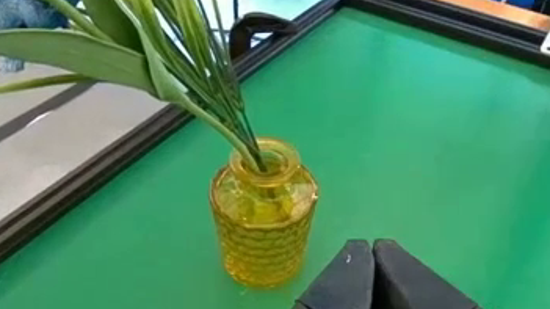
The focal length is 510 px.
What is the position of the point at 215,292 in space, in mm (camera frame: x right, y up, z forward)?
(-42, -99, 364)

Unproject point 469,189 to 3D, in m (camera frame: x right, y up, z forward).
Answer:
(0.178, -0.031, 0.451)

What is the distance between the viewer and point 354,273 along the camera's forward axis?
3.33 inches

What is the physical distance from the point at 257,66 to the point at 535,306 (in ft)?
1.25

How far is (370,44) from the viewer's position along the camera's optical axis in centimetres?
65.6

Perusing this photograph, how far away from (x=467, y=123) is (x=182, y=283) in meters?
0.34

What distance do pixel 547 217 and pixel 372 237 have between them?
0.16 meters

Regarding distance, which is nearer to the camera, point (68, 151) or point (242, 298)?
point (242, 298)

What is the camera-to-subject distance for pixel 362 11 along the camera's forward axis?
28.66 inches

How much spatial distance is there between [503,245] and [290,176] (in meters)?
0.20

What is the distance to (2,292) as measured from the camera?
36.0 centimetres

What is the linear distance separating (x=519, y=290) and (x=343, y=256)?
1.094ft

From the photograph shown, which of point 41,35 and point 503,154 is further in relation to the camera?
point 503,154

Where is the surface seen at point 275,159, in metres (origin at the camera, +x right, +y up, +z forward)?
(0.001, -0.003, 0.326)

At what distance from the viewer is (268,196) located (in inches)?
12.57

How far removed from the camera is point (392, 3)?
2.370 ft

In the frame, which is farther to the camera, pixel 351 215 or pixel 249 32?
pixel 249 32

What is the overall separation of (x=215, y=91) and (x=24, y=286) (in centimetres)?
21.4

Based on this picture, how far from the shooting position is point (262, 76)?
58.5cm

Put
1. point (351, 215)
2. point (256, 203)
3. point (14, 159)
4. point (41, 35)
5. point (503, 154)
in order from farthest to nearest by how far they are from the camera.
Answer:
point (14, 159), point (503, 154), point (351, 215), point (256, 203), point (41, 35)

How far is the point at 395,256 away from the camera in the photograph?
9.3 cm

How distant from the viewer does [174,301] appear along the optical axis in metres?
0.36

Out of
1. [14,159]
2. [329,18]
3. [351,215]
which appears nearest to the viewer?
[351,215]
